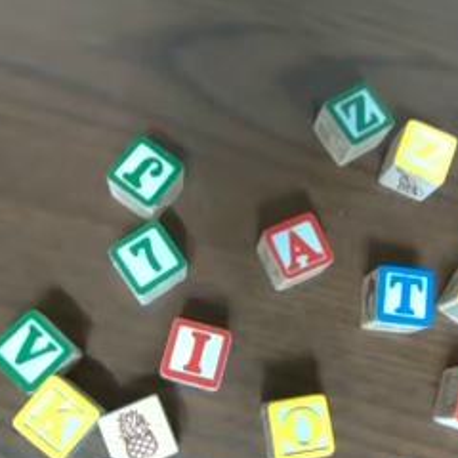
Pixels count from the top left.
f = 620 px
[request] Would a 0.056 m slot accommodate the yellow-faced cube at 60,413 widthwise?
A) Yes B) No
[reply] A
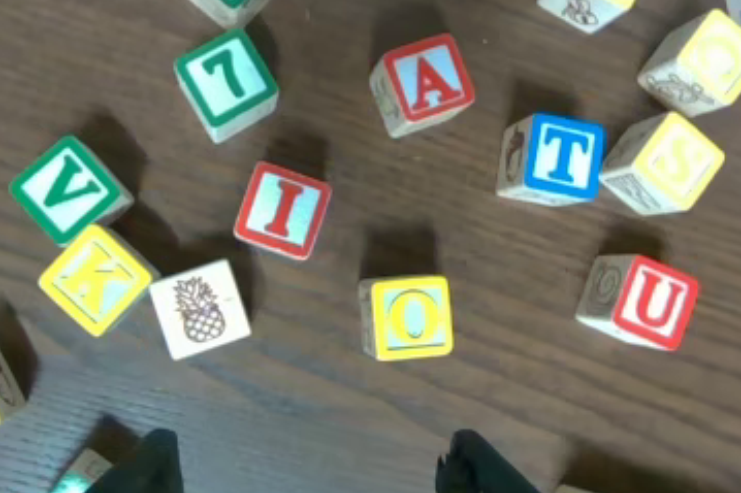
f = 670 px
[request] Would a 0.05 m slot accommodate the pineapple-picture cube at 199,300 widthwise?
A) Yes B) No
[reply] A
